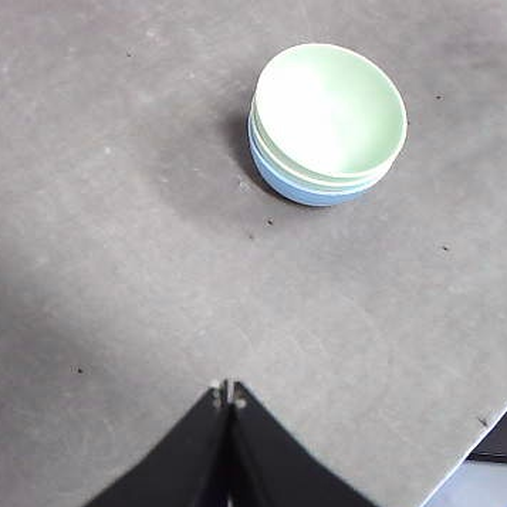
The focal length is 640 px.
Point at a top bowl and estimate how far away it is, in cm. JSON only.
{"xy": [333, 112], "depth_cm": 62.7}
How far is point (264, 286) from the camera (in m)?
0.572
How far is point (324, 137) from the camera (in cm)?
63.0
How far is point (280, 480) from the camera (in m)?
0.089
